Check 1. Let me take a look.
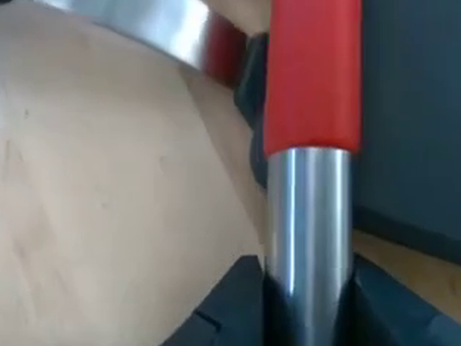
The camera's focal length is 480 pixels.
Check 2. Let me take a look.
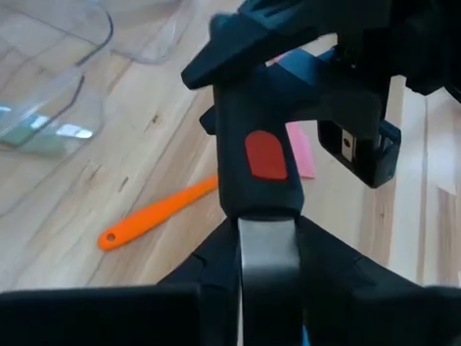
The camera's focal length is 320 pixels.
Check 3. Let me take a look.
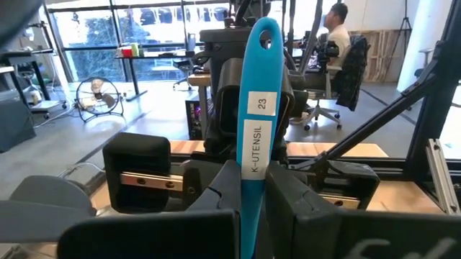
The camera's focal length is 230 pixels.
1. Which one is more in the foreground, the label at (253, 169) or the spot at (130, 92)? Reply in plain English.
Out of the label at (253, 169) and the spot at (130, 92), closest to the camera is the label at (253, 169).
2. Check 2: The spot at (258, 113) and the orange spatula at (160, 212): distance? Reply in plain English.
The Euclidean distance from the spot at (258, 113) to the orange spatula at (160, 212) measures 181mm.
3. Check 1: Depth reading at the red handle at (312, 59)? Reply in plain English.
The range from the camera to the red handle at (312, 59) is 89mm.
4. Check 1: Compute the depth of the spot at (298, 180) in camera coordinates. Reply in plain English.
The distance from the camera to the spot at (298, 180) is 84mm.
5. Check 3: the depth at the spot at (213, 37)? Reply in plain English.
Along the camera's viewing axis, the spot at (213, 37) is 198mm out.
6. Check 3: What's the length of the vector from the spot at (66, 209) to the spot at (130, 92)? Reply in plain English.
Measured in 3D, the distance from the spot at (66, 209) to the spot at (130, 92) is 4354mm.
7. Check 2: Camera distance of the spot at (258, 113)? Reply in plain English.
The spot at (258, 113) sits 117mm from the camera.
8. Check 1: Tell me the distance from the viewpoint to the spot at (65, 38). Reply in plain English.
The spot at (65, 38) has a depth from the camera of 122mm.
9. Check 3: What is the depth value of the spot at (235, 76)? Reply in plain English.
The estimated depth of the spot at (235, 76) from the camera is 163mm.
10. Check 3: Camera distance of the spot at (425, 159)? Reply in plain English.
Measured from the camera, the spot at (425, 159) is 487mm away.
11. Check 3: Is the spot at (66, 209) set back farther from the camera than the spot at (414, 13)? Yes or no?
no
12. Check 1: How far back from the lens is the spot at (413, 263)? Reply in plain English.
The spot at (413, 263) is at a depth of 112mm.
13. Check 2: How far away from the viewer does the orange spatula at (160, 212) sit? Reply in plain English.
Seen from the camera, the orange spatula at (160, 212) lies at a depth of 275mm.
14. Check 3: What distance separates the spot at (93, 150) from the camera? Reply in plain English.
The spot at (93, 150) sits 2579mm from the camera.
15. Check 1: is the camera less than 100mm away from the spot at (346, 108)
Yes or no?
yes
